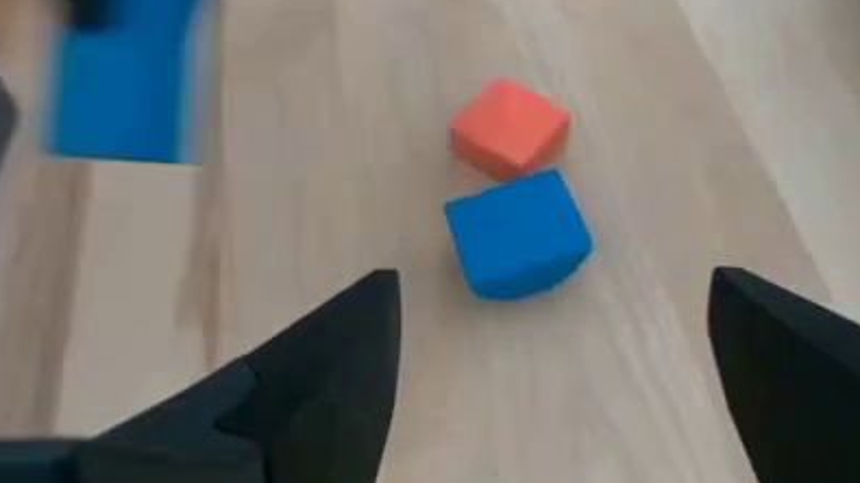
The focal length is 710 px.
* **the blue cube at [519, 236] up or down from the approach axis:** Down.
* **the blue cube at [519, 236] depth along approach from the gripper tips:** 3.7 inches.
